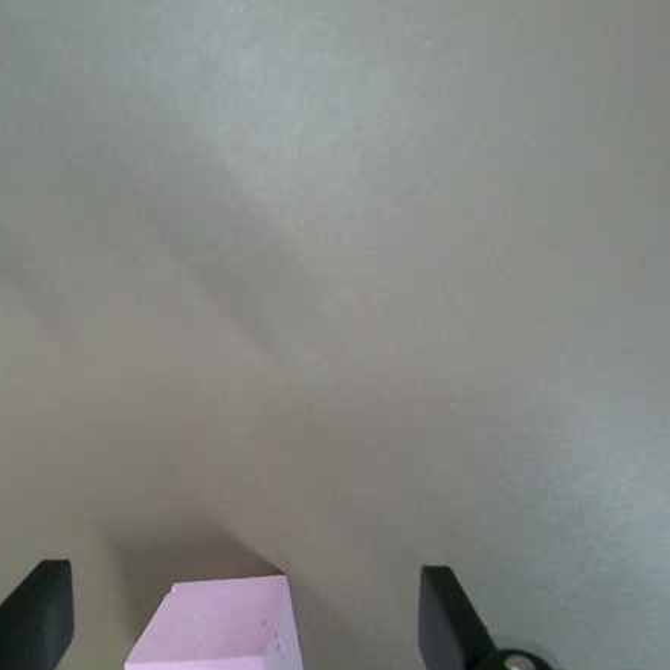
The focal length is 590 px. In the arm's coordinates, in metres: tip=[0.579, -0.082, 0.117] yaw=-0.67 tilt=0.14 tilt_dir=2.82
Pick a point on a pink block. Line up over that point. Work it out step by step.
Pink block: pixel (215, 664)
Where the gripper would land: (297, 465)
Error right in the picture ≈ -0.027 m
Error up in the picture ≈ -0.065 m
Picture right, in the arm's axes = (cos(yaw), sin(yaw)) = (cos(-0.67), sin(-0.67)) = (0.784, -0.621)
Picture up, in the arm's axes = (-sin(yaw), cos(yaw)) = (0.621, 0.784)
Move = error right · picture right + error up · picture up = -0.027 · (0.784, -0.621) + (-0.065) · (0.621, 0.784) = (-0.062, -0.034) m
Goal = tip + move = (0.579, -0.082) + (-0.062, -0.034) = (0.517, -0.116) m
Length of the move = √((-0.062)² + (-0.034)²) = 0.071 m
Lined up before the move (within 0.02 m)? 0.071 ≥ 0.02, so no
